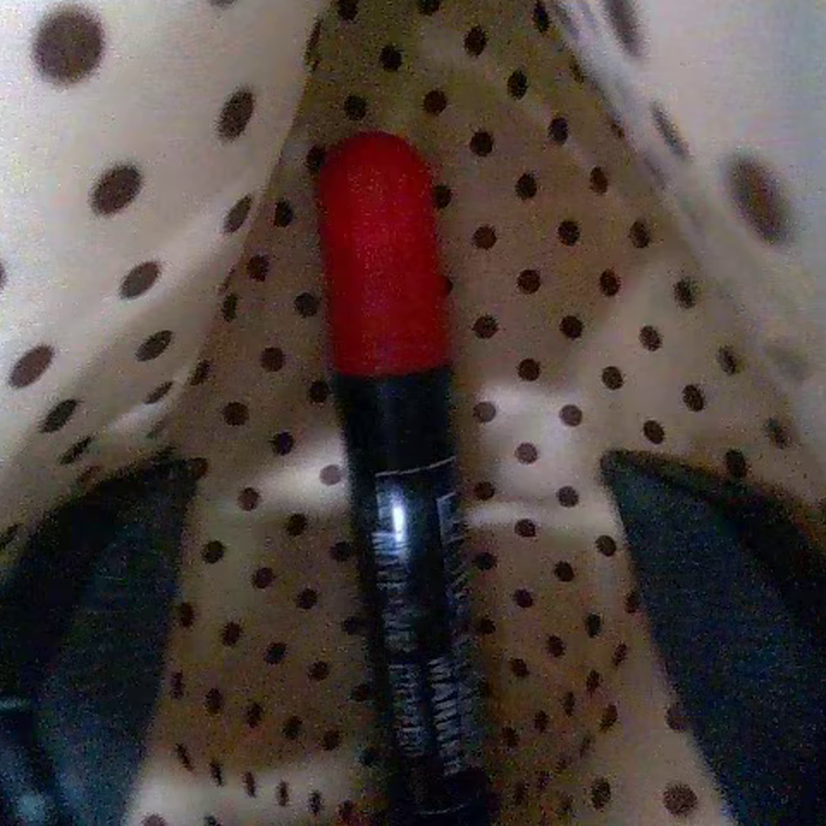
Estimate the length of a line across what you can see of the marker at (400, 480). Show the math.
Physical size: about 1.7 cm
Opposite edges: (352, 485), (458, 476)
Apparent size = sqrt((458 - 352)^2 + (485 - 476)^2) = 106 px
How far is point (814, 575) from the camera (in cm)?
6.9
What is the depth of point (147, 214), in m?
0.066
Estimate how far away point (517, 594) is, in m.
0.116
